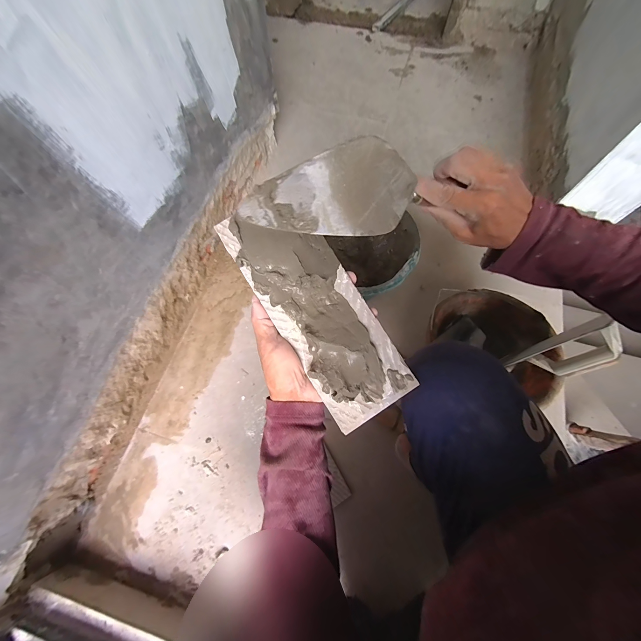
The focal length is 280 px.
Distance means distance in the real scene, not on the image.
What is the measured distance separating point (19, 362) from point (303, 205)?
43.8 cm

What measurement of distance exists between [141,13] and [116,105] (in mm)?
135

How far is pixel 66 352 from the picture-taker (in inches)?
17.21

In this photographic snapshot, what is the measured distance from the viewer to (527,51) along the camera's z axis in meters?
1.082

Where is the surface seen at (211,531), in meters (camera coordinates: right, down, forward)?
(-0.221, 0.427, 0.558)

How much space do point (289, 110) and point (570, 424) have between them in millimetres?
1357

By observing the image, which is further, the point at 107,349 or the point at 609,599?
the point at 107,349

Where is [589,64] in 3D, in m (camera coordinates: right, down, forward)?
(0.622, -0.591, 0.637)

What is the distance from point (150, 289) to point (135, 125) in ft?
0.945

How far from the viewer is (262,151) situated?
2.943 ft

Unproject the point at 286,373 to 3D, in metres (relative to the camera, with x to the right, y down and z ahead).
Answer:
(-0.033, 0.052, 0.268)

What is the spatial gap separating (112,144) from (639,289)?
0.695 metres

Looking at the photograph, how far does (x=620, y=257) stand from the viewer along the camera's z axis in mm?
281

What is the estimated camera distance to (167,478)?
23.73 inches

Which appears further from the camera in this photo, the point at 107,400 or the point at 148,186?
the point at 107,400

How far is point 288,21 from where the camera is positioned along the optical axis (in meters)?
1.178

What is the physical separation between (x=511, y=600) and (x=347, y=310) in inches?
9.81

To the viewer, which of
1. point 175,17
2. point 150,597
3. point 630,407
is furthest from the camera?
point 630,407

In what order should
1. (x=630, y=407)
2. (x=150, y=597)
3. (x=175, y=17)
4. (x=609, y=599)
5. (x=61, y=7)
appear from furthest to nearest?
(x=630, y=407) > (x=150, y=597) > (x=175, y=17) > (x=61, y=7) > (x=609, y=599)

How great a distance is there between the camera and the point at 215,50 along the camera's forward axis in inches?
21.68

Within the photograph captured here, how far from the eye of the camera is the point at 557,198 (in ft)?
2.129

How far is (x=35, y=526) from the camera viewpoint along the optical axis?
1.499 feet

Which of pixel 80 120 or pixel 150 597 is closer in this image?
pixel 80 120
